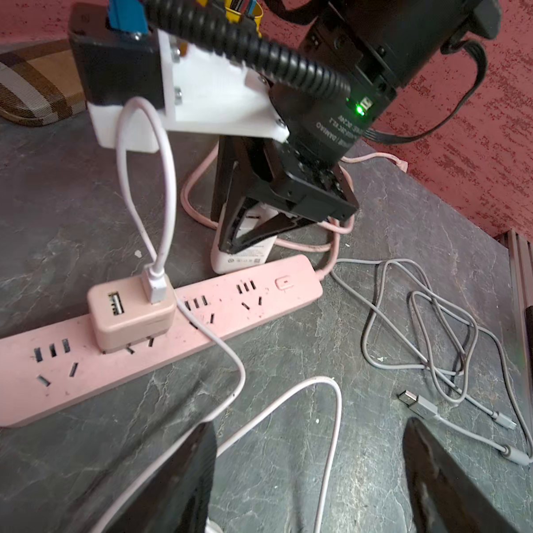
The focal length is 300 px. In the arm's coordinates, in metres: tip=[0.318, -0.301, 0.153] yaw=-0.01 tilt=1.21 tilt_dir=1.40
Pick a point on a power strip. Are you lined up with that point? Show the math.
Power strip: pixel (43, 369)
Spot straight below the gripper: (223, 487)
Offset right in the image ≈ -0.115 m
Offset up in the image ≈ 0.044 m
Image right, in the arm's axes = (cos(yaw), sin(yaw)) = (cos(-0.01), sin(-0.01)) = (1.000, -0.010)
Image up, in the arm's axes = (-sin(yaw), cos(yaw)) = (0.010, 1.000)
Move = offset right · image right + offset up · image up = -0.115 · (1.000, -0.010) + 0.044 · (0.010, 1.000) = (-0.115, 0.045) m
Goal = tip + move = (0.318, -0.301) + (-0.115, 0.045) = (0.203, -0.256) m
Length of the move = √((-0.115)² + 0.045²) = 0.123 m
Lined up (within 0.02 m)? 0.123 ≥ 0.02, so no
